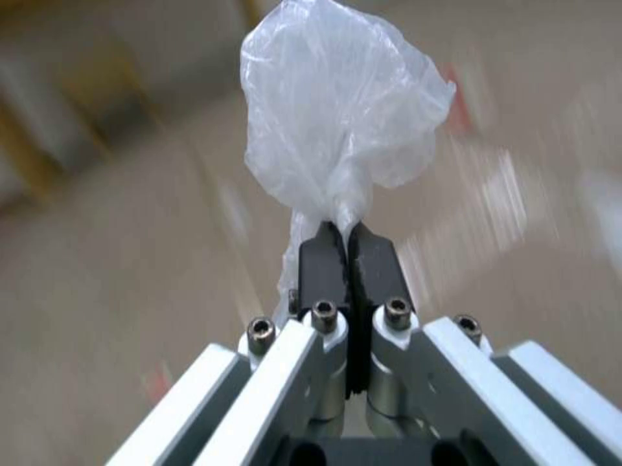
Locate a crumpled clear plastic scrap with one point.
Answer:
(343, 123)

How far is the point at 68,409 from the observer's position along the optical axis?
74.7 cm

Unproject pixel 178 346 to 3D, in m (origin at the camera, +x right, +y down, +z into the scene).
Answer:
(-0.325, 0.208, 0.766)

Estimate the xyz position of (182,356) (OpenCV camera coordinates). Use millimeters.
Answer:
(-306, 220, 743)

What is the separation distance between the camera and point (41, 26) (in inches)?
60.59

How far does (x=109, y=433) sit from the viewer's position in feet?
2.154

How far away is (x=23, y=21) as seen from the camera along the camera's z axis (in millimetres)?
1504

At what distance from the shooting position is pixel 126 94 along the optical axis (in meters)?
1.836

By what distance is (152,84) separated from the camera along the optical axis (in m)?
1.940

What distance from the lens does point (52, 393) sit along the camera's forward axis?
31.24 inches

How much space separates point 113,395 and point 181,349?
0.166 meters

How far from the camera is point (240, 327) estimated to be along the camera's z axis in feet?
2.444
